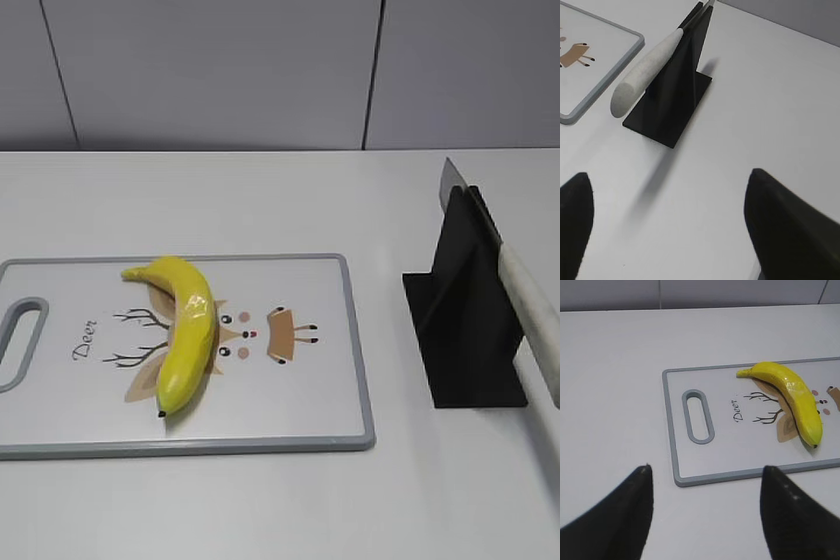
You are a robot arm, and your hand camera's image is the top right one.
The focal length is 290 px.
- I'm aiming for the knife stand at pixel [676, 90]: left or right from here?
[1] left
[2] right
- [2] right
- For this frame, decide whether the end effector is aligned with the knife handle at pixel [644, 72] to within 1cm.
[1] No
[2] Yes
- [1] No
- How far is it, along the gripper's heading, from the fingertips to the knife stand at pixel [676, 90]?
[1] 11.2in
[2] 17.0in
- [1] 11.2in
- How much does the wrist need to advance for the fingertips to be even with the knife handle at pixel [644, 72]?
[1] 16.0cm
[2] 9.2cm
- [1] 16.0cm
